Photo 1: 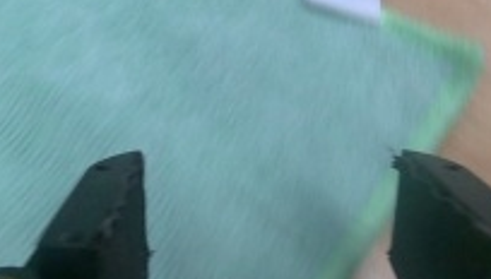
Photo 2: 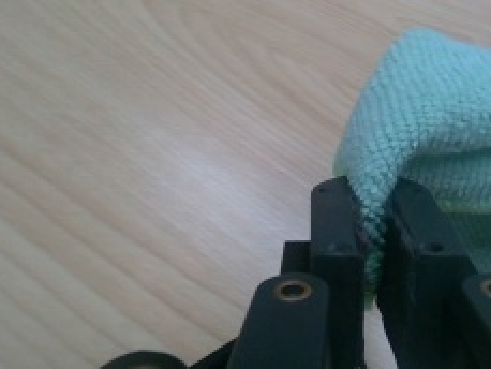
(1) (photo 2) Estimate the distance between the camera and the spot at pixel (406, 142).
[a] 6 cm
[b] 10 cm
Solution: [b] 10 cm
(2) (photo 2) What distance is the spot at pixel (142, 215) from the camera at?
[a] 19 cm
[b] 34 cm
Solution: [a] 19 cm
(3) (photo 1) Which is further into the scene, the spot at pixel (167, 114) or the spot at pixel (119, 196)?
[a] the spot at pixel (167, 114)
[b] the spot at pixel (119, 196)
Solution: [a] the spot at pixel (167, 114)
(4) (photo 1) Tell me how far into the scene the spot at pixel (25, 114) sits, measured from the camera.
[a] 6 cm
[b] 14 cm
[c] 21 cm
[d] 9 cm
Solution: [b] 14 cm
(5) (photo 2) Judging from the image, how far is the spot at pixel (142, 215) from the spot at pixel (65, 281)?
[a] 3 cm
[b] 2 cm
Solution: [a] 3 cm
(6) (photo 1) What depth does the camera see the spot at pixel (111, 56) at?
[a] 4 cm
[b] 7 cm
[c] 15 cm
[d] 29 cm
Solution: [c] 15 cm
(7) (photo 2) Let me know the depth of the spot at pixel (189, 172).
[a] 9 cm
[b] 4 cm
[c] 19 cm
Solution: [c] 19 cm
